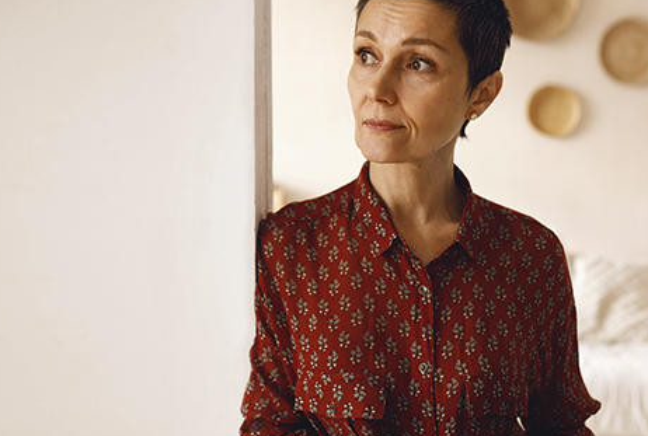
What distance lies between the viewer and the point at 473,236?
92 centimetres

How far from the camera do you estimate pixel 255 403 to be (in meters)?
0.82

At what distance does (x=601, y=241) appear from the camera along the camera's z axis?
12.5ft

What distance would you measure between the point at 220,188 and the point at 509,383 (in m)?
0.46

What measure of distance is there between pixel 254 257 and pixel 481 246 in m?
0.32

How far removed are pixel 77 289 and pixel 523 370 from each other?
0.59 m

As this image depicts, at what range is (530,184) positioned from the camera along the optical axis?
3.85 metres

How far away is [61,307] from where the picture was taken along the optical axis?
2.65ft

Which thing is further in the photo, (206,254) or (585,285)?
(585,285)

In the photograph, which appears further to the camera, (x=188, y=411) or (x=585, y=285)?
(x=585, y=285)

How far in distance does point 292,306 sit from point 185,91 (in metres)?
0.29

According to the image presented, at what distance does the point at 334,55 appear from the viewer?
3.90 meters

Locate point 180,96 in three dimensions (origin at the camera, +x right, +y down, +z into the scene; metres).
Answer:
(-0.17, -0.15, 0.82)

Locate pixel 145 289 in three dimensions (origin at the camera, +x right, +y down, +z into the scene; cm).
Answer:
(-22, 9, 82)

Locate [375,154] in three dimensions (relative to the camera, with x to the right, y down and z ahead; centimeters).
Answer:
(6, -8, 85)

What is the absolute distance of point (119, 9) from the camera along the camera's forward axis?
806mm

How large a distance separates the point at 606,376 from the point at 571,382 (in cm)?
201

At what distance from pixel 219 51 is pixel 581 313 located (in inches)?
116

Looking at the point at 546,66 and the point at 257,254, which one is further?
the point at 546,66

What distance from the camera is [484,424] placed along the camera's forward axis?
0.88 m

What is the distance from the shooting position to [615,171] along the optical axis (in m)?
3.81
